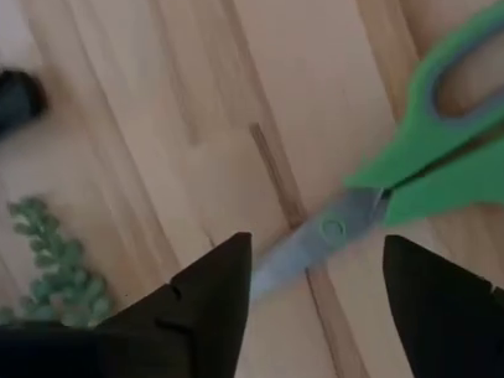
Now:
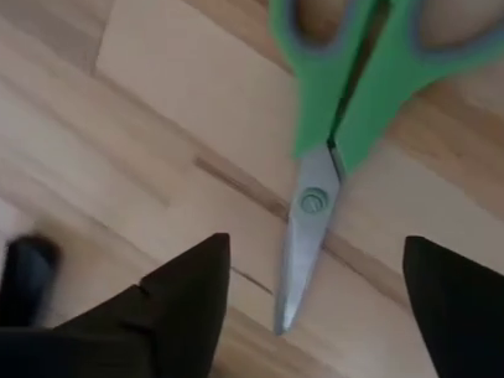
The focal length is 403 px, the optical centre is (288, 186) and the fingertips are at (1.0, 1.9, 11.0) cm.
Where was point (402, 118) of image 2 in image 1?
[453, 214]
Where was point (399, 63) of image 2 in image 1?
[491, 173]
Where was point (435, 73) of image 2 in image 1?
out of view
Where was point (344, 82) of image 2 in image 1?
[438, 156]
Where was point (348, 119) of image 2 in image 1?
[416, 185]
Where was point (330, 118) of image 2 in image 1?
[403, 175]
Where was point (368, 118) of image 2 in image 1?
[433, 196]
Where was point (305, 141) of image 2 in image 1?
[364, 178]
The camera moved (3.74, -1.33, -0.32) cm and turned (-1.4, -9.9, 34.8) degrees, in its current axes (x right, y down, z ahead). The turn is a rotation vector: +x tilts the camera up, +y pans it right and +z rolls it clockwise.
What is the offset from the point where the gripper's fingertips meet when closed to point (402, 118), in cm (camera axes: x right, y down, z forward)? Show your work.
In image 1: (453, 214)
Lens distortion: small
With the camera's turn undone = (453, 214) rotated by (1.4, 9.9, -34.8) degrees = (519, 77)
Parallax in x = 519 − 402 = 117 px
Pixels from centre = 519 − 288 = 231 px
Depth = (focal length × move right − pixels from centre × move ahead) / parallax = (403 × 3.74 − 231 × (-0.32)) / 117 = (1507.22 − (-73.92)) / 117 = 1581.14 / 117 = 13.5 cm
Right of the camera = (x − centre x) × depth / focal length = (402 − 288) × 13.5 / 403 = 3.8 cm
Down from the camera = (y − centre y) × depth / focal length = (118 − 186) × 13.5 / 403 = -2.3 cm
From the fingertips = (right, down, depth) − fingertips = (3.8, -2.3, 13.5) − (1.0, 1.9, 11.0) = (2.8, -4.2, 2.5) cm
Between the fingers? no
